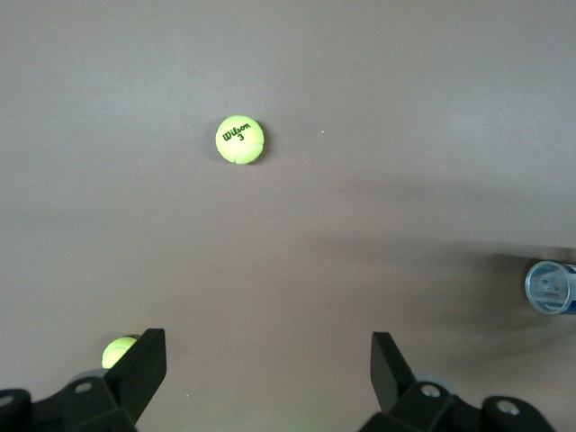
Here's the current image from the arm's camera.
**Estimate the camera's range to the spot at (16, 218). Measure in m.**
Roughly 0.579 meters from the viewpoint.

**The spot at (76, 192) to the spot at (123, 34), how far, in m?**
Straight line: 0.257 meters.

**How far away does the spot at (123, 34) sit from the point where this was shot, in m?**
Roughly 0.511 meters from the viewpoint.

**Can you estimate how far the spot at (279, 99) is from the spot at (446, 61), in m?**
It comes to 0.251 meters.

